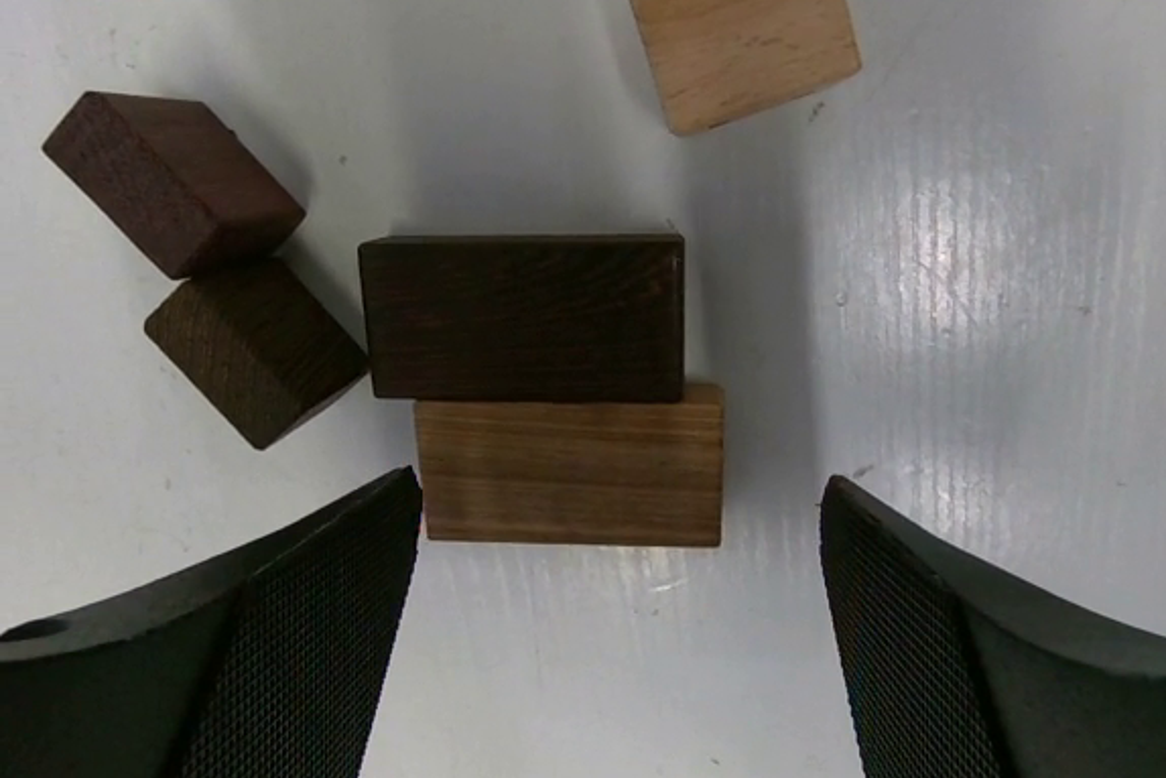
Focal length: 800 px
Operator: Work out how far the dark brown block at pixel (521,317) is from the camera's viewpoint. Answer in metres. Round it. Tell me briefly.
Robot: 0.14 meters, roughly.
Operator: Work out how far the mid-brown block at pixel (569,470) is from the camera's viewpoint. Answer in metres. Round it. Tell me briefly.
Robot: 0.15 meters, roughly.
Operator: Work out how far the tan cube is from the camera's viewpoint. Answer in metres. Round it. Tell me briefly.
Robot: 0.11 meters, roughly.
